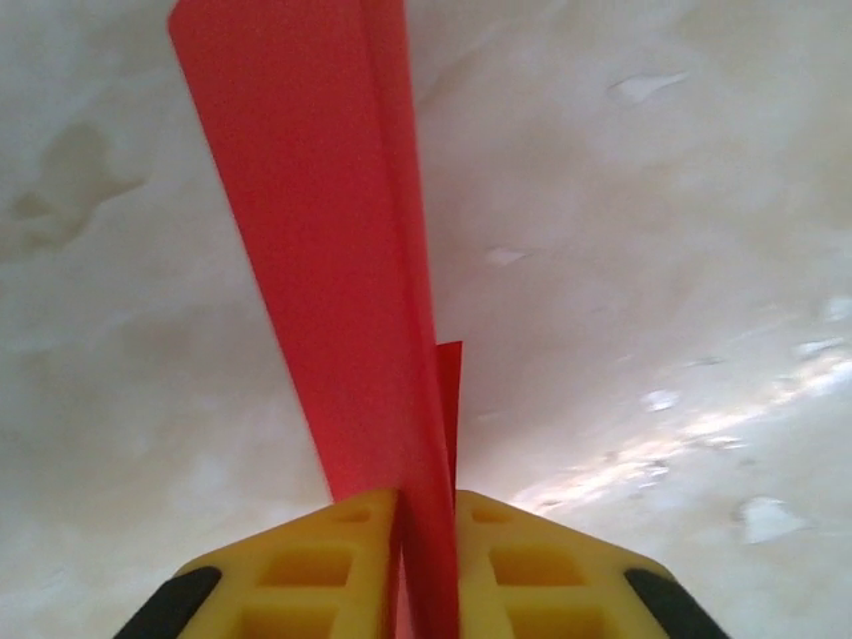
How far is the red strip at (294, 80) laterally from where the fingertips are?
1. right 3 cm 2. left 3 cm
2
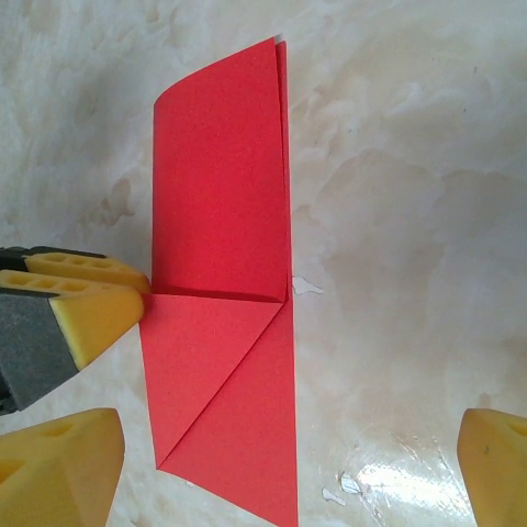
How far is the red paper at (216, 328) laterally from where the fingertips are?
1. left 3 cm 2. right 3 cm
1
